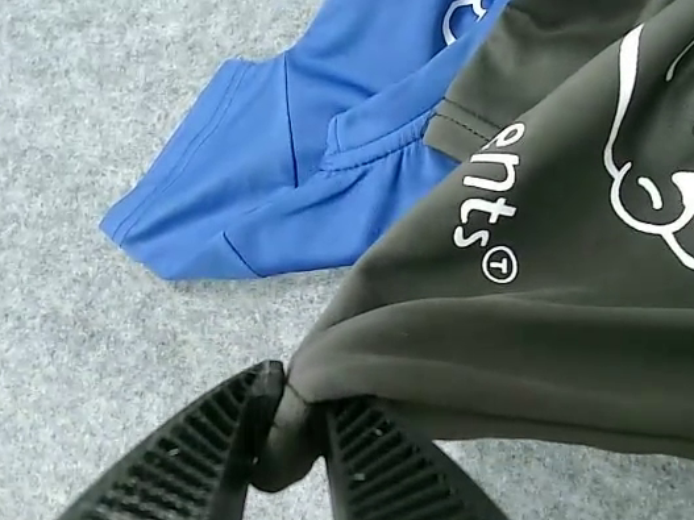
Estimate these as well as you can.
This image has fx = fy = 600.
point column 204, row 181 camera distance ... 27.3 cm
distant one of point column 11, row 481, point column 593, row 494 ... Point column 11, row 481
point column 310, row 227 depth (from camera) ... 25.2 cm
